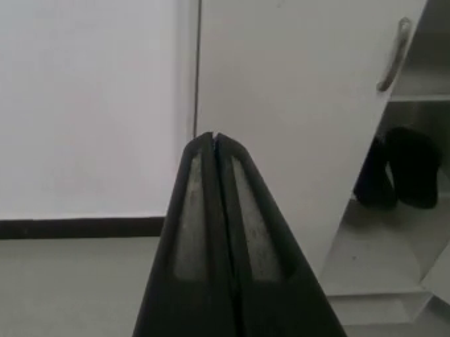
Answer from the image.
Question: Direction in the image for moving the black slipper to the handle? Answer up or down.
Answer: up

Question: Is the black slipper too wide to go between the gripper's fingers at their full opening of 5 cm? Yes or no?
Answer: yes

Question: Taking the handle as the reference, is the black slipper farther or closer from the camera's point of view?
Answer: farther

